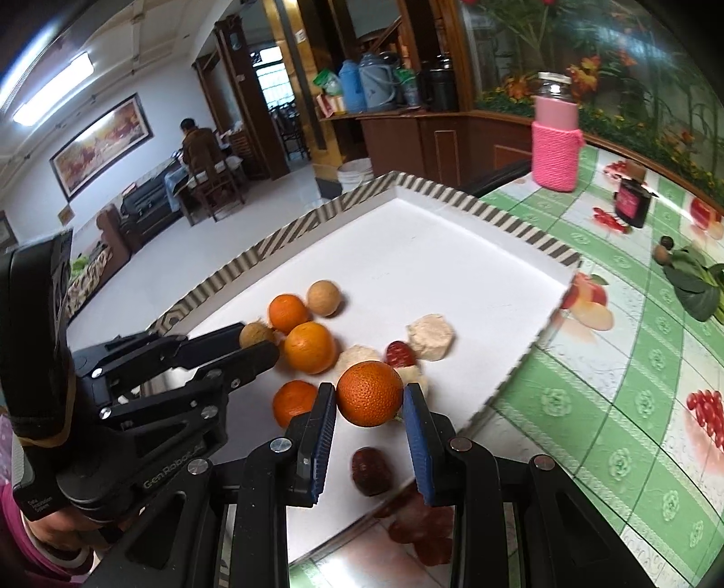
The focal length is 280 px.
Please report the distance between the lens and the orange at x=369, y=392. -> 114 millimetres
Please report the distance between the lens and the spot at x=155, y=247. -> 2777 millimetres
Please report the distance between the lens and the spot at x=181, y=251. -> 2372 millimetres
